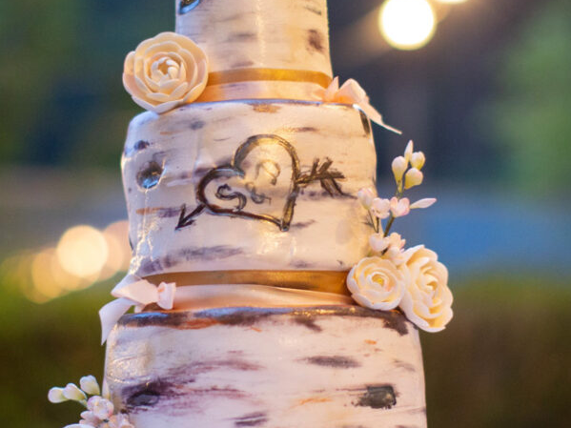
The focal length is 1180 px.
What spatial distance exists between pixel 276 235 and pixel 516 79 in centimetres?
2296

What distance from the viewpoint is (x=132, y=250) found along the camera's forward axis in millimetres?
2660

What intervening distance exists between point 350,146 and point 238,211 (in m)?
0.30

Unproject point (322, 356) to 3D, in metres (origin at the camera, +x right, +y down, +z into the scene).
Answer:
(0.07, 0.28, 2.30)

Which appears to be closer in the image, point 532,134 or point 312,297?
point 312,297

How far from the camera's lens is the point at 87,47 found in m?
37.9

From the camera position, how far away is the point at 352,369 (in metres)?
2.33

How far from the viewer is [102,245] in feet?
57.6

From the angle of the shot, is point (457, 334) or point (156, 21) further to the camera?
point (156, 21)

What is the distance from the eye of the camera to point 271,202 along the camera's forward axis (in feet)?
8.02

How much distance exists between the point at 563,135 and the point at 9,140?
516 inches

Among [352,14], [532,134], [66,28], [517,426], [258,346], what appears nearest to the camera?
[258,346]

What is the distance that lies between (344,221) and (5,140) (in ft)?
86.5

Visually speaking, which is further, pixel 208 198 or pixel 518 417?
pixel 518 417

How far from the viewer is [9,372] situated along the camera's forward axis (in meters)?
7.01

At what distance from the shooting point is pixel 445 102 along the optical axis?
3888 cm

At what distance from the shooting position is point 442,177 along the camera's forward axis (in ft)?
124

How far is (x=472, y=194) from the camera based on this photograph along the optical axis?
21.2 metres

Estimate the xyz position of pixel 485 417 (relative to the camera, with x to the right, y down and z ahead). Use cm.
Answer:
(120, 122, 715)

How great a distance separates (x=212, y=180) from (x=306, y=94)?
1.11 ft

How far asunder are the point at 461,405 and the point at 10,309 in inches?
110

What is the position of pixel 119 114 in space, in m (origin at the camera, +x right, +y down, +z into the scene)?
(-4.75, -2.84, 33.63)

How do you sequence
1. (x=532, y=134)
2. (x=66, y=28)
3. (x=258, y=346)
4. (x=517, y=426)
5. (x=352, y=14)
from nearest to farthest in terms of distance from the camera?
(x=258, y=346) < (x=517, y=426) < (x=532, y=134) < (x=66, y=28) < (x=352, y=14)
